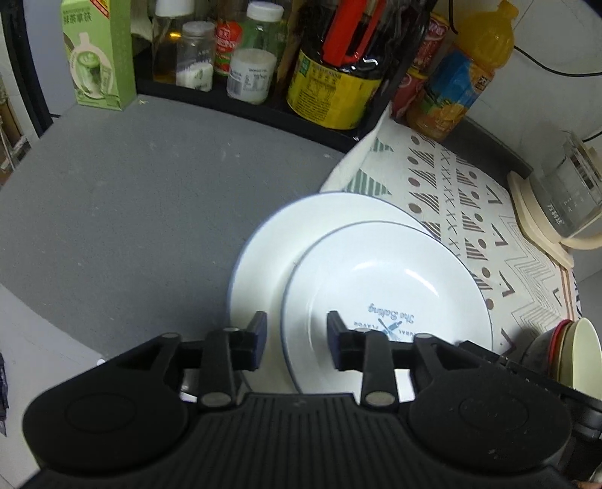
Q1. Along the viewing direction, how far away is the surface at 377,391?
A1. Somewhere near 2.5 inches.

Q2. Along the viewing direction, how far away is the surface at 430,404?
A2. Somewhere near 2.1 inches.

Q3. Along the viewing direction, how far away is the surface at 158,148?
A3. Somewhere near 10.1 inches.

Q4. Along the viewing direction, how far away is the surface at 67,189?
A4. Somewhere near 8.3 inches.

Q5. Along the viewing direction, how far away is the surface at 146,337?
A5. Somewhere near 7.2 inches.

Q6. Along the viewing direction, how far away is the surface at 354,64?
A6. Somewhere near 9.1 inches.

